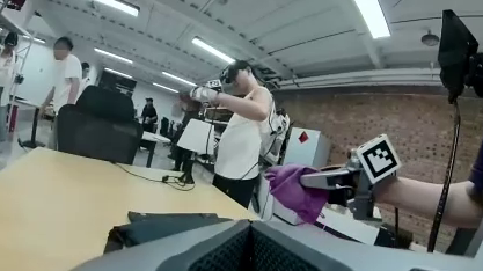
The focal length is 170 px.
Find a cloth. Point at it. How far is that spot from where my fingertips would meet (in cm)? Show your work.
Where the fingertips would meet: at (260, 217), depth ≈ 11.0 cm
Cloth: at (306, 202), depth ≈ 34.4 cm
Ahead = object depth - fingertip depth = 34.4 - 11.0 = 23.4 cm
Right of the fingertips ≈ 11.4 cm
Down from the fingertips ≈ 8.2 cm
Distance = √(ahead² + right² + down²) = √(23.4² + 11.4² + 8.2²) = 27.3 cm
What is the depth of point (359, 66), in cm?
273.4
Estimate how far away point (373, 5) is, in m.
1.14
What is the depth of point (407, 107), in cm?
207.1
